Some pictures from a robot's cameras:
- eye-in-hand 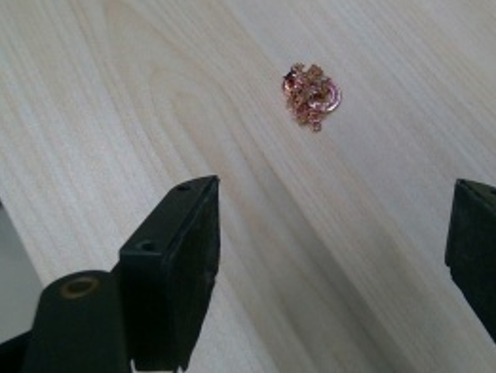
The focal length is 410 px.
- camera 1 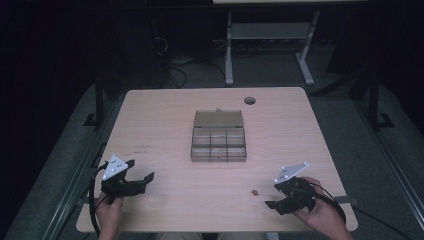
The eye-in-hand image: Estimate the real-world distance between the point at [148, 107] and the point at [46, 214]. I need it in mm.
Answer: 50 mm
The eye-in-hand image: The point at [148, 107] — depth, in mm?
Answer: 152 mm
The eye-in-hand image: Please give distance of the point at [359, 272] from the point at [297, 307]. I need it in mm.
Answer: 22 mm
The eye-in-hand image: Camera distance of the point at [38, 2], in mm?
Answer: 170 mm
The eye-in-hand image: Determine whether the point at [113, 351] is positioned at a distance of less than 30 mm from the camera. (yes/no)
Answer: no
